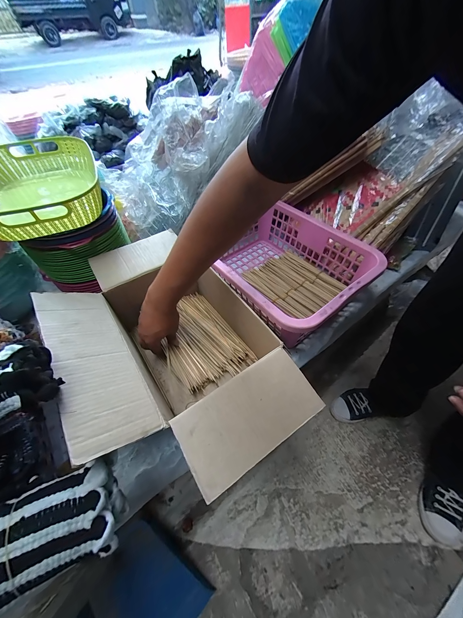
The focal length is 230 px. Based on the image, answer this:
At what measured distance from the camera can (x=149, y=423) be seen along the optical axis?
30.3cm

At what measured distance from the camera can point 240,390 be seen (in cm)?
33.4

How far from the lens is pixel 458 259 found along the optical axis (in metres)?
0.430

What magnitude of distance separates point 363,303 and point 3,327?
741 mm

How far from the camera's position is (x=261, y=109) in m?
0.598

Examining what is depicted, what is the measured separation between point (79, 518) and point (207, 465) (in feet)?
0.447

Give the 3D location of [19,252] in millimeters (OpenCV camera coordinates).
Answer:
(-485, -129, 526)

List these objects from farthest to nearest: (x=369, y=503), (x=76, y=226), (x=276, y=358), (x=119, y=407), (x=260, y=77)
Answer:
(x=369, y=503) → (x=260, y=77) → (x=76, y=226) → (x=276, y=358) → (x=119, y=407)

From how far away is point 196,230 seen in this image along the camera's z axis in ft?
1.022

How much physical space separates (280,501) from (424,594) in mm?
367

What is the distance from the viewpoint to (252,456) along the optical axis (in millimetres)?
295

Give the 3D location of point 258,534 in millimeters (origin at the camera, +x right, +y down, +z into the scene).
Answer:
(77, 647, 660)

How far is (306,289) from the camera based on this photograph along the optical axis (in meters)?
0.590

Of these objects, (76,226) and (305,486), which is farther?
(305,486)

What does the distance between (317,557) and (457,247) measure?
0.829 meters

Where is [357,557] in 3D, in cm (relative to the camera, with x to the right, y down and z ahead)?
(33.5, 65.8, 60.9)

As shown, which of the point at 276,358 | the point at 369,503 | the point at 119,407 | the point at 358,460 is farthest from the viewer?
the point at 358,460

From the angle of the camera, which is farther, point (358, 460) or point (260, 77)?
point (358, 460)

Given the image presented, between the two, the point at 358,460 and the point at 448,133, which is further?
the point at 358,460

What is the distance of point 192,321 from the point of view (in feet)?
1.779

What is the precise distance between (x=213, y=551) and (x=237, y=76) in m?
1.788

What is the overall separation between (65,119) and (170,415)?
91.4 centimetres

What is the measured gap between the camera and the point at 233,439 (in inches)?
11.98
